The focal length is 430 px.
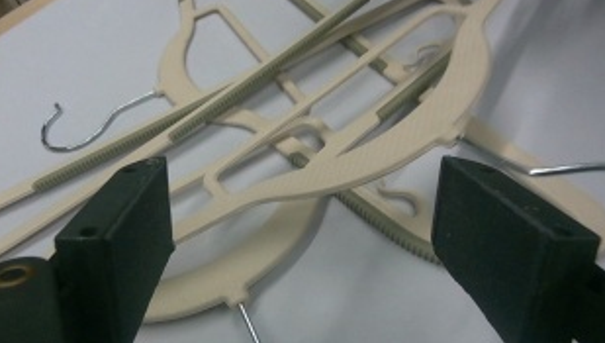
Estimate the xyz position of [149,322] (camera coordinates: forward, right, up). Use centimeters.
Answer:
(17.0, -6.2, -6.1)

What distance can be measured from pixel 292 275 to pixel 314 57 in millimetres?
148

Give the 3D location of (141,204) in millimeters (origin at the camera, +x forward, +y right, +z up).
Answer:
(82, -32, -7)

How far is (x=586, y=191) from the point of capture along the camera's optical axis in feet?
0.607

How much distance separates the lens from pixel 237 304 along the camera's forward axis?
0.171 meters

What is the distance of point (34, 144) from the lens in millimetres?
254

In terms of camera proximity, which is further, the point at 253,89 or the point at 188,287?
the point at 253,89

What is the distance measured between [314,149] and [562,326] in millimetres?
153

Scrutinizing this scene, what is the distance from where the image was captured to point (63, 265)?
67 mm

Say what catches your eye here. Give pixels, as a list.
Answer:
- hanger (400, 134)

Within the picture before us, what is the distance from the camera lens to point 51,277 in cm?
6.3

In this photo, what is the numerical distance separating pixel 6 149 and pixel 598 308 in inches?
11.79

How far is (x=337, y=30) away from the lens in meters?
0.279

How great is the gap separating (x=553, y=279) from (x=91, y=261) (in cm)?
7.5

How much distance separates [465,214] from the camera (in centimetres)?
9.5

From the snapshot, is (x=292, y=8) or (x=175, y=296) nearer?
(x=175, y=296)

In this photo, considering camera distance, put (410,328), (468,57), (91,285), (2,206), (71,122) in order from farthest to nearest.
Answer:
(71,122) → (2,206) → (468,57) → (410,328) → (91,285)

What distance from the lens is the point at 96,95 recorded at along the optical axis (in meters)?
0.278
